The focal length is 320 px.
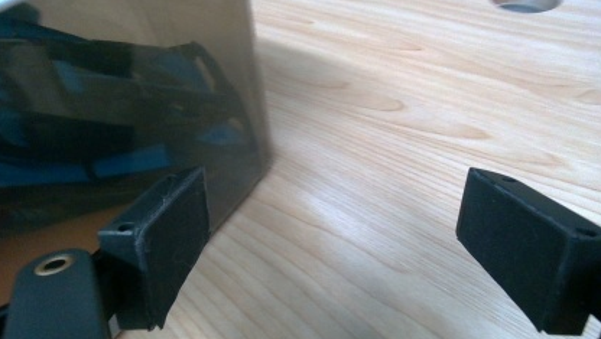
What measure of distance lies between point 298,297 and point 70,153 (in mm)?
99

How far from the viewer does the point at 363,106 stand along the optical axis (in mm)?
202

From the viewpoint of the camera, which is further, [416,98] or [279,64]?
[279,64]

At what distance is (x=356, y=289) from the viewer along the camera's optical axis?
0.134 metres

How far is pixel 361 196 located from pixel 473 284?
0.202 feet

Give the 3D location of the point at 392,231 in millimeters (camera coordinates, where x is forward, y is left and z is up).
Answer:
(147, -43, -29)

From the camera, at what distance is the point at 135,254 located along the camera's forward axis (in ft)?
0.204

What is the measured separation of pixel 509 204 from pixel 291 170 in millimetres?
116

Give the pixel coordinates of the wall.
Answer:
[140, 90]

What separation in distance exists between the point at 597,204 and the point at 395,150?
0.306ft

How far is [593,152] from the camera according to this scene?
15.9 cm

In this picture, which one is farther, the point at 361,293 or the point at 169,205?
the point at 361,293

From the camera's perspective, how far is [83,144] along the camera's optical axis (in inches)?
3.28

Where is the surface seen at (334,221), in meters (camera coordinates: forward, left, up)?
(0.154, -0.017, -0.026)

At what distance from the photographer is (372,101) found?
20.3cm

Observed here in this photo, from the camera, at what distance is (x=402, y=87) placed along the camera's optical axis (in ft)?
0.683

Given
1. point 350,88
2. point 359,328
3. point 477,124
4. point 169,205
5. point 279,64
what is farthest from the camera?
point 279,64

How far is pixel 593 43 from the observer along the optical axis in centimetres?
20.9
